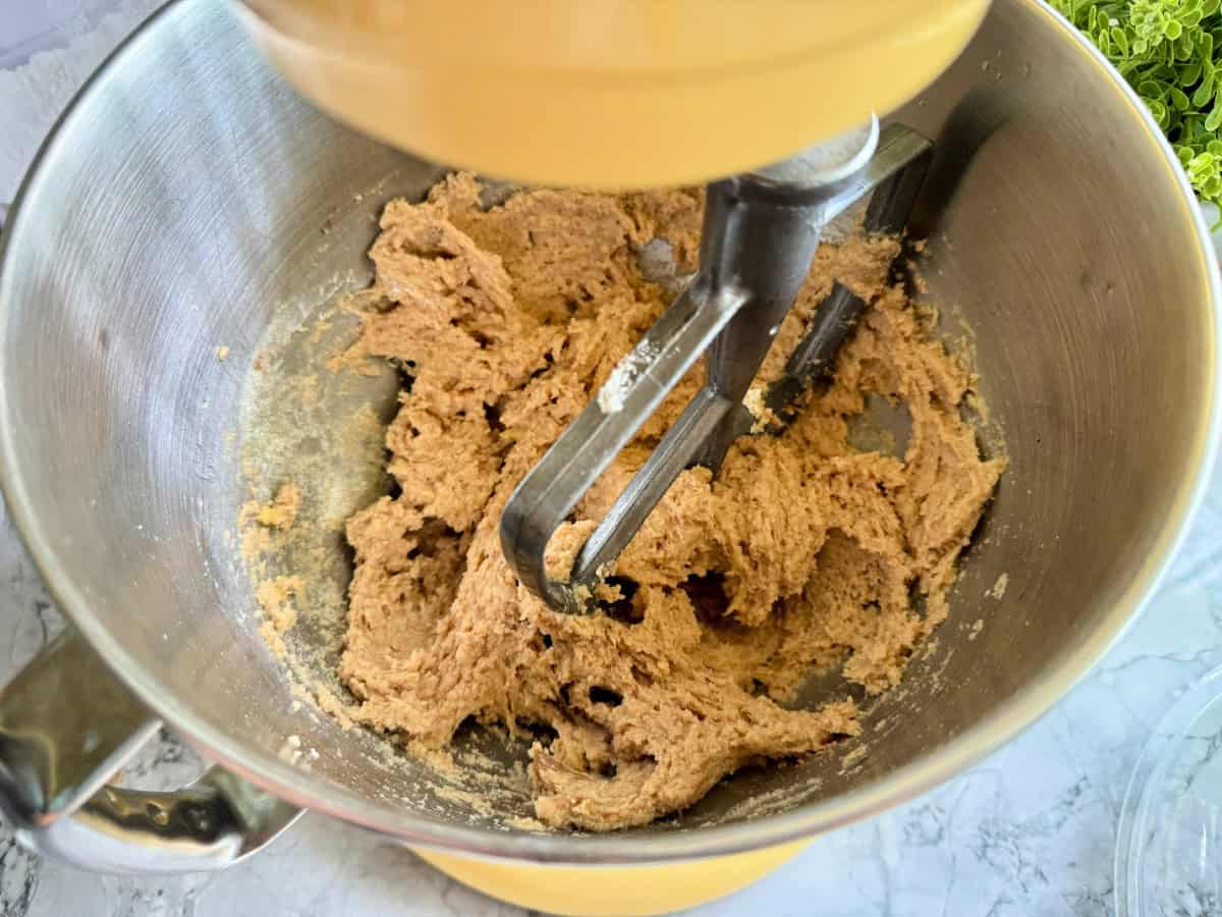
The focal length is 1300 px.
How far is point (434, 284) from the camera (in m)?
0.31
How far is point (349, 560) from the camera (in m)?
0.30
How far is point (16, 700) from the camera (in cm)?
20.4
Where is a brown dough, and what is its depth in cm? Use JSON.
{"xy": [691, 557], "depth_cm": 30.3}
